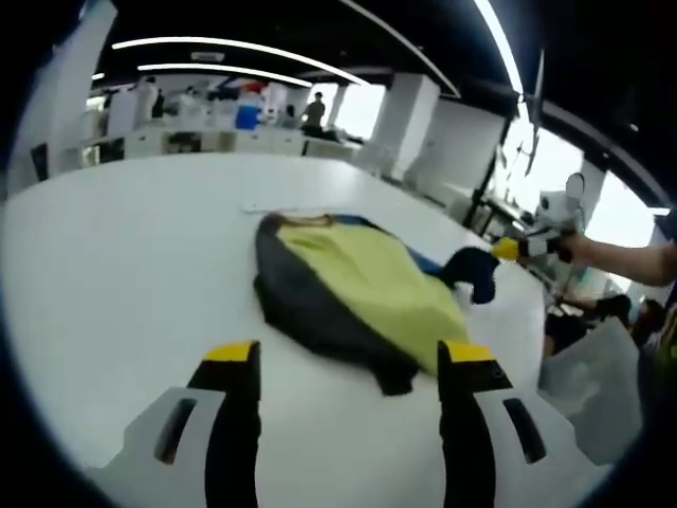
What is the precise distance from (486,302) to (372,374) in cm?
21.5

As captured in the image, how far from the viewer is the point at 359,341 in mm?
207

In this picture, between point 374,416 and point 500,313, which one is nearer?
point 374,416

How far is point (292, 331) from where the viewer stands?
219 mm

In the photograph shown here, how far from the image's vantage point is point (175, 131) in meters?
1.383

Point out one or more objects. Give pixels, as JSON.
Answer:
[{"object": "smooth white table", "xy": [127, 276]}]

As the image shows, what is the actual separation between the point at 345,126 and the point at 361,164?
10.829 ft

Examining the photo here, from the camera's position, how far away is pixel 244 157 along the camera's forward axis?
807 millimetres

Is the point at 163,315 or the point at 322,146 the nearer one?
the point at 163,315

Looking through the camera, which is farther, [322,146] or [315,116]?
[315,116]

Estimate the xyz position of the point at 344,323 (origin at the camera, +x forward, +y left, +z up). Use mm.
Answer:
(223, 3, -76)

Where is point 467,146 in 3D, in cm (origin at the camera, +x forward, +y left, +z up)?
(396.5, -257.2, 220.1)

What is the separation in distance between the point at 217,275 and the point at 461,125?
17.464 ft

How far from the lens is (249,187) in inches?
20.62

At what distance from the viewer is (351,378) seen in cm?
19.0

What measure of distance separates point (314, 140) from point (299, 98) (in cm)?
422.4

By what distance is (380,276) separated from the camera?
33.7 centimetres

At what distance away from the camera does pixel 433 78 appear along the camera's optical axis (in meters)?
3.403
